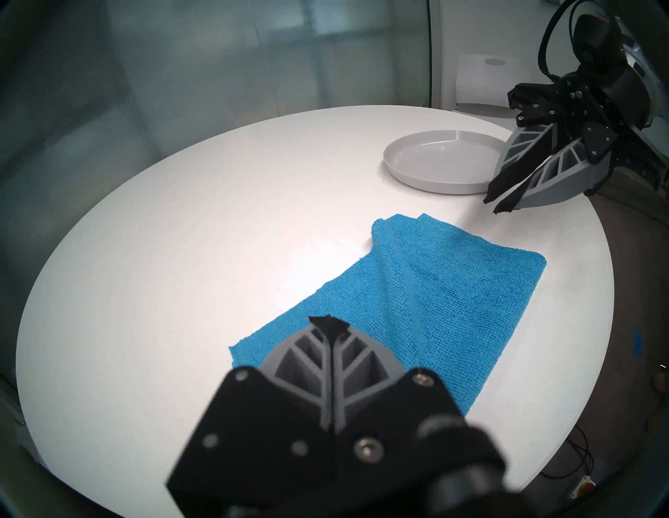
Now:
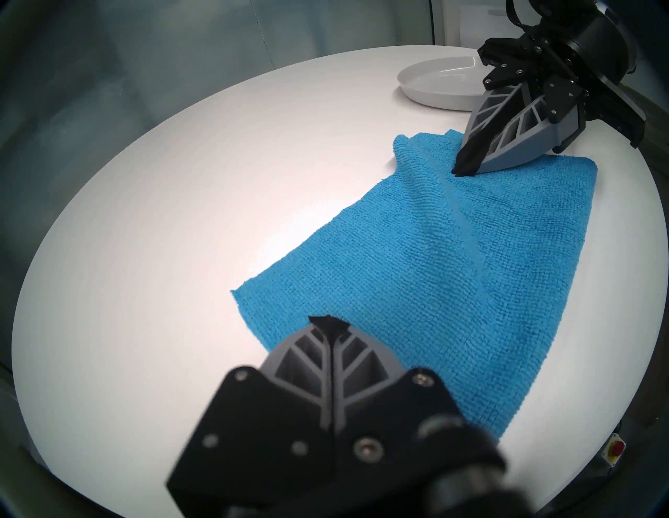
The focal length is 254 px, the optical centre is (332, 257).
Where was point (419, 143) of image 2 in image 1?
[394, 226]
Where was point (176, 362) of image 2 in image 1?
[179, 404]
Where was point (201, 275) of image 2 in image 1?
[201, 328]
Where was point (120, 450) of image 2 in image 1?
[129, 470]
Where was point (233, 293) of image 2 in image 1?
[230, 349]
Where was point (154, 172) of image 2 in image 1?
[159, 211]
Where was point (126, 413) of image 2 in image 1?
[134, 441]
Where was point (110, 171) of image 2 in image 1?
[114, 198]
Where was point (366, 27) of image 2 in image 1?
[367, 76]
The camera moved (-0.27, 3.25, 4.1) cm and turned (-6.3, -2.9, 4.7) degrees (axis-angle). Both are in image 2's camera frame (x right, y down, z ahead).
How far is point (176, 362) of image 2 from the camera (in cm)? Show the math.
Match in image 1: (179, 404)
Lens distortion: too large to triangulate
Depth by eye ≈ 12.9 cm
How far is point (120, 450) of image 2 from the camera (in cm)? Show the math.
Match in image 1: (129, 470)
Lens distortion: too large to triangulate
Depth by eye ≈ 9.9 cm
